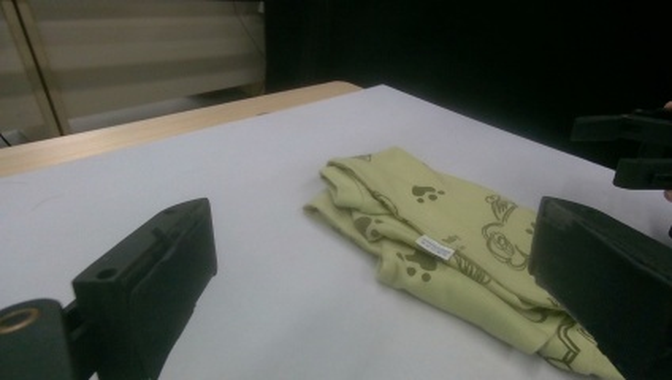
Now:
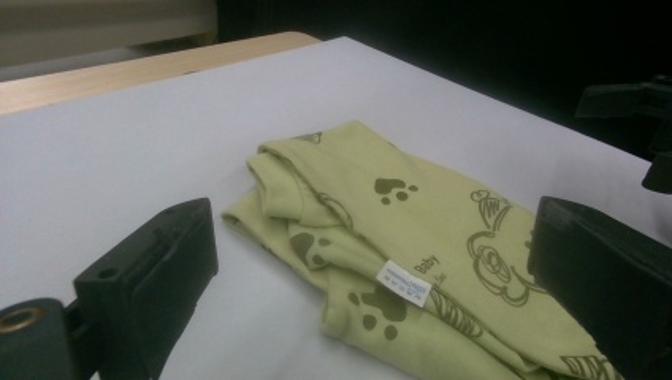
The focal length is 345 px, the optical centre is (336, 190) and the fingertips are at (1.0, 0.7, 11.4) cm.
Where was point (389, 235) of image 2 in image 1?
[423, 221]
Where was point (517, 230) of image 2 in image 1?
[521, 222]
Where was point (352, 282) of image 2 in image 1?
[399, 247]
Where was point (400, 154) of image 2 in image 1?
[430, 170]
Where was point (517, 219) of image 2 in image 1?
[521, 214]
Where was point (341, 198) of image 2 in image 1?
[389, 196]
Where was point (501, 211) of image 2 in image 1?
[508, 209]
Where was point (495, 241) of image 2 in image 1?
[503, 229]
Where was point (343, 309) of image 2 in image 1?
[393, 261]
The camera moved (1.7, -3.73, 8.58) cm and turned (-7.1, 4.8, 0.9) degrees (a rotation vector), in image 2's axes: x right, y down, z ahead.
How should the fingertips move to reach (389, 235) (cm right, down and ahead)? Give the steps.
Match in image 1: (423, 221)
Lens distortion: small
Corrected for the turn = (423, 221) rotated by (7.1, -4.8, -0.9) degrees = (393, 177)
Shift in y = 177 - 235 = -58 px
Pixels from centre = 177 - 190 = -13 px
Depth = (focal length * move down - pixels from centre * move ahead) / shift = (345 * (-3.73) - (-13) * 8.58) / (-58) = (-1286.85 - (-111.54)) / (-58) = -1175.31 / (-58) = 20.3 cm
Right of the camera = (x - centre x) * depth / focal length = (389 - 336) * 20.3 / 345 = 3.1 cm
Down from the camera = (y - centre y) * depth / focal length = (235 - 190) * 20.3 / 345 = 2.6 cm
From the fingertips = (right, down, depth) - fingertips = (3.1, 2.6, 20.3) - (1.0, 0.7, 11.4) = (2.1, 1.9, 8.9) cm
Is that point where the fingertips would close? no
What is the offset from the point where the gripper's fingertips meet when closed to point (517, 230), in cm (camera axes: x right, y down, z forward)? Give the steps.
Match in image 1: (521, 222)
Lens distortion: small
Corrected for the turn = (521, 222) rotated by (7.1, -4.8, -0.9) degrees = (485, 176)
Shift in y = 176 - 230 = -54 px
Pixels from centre = 176 - 190 = -14 px
Depth = (focal length * move down - pixels from centre * move ahead) / shift = (345 * (-3.73) - (-14) * 8.58) / (-54) = (-1286.85 - (-120.12)) / (-54) = -1166.73 / (-54) = 21.6 cm
Right of the camera = (x - centre x) * depth / focal length = (517 - 336) * 21.6 / 345 = 11.3 cm
Down from the camera = (y - centre y) * depth / focal length = (230 - 190) * 21.6 / 345 = 2.5 cm
From the fingertips = (right, down, depth) - fingertips = (11.3, 2.5, 21.6) - (1.0, 0.7, 11.4) = (10.3, 1.8, 10.2) cm
Is that point where the fingertips would close? no
